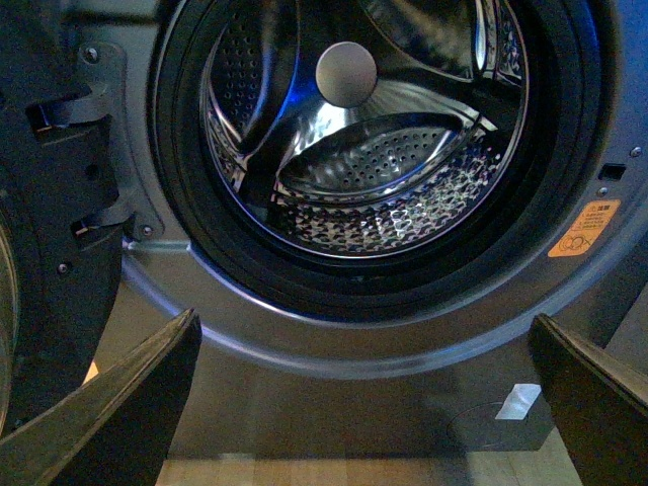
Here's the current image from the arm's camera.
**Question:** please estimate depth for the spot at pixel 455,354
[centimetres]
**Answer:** 46.0 centimetres

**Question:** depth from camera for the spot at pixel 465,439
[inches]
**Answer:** 22.2 inches

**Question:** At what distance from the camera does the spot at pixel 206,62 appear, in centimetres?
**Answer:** 30.0 centimetres

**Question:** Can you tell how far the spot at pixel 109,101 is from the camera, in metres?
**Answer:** 0.297 metres

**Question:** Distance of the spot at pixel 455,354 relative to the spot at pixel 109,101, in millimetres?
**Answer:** 418 millimetres

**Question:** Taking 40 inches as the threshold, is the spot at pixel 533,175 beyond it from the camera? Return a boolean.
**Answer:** false

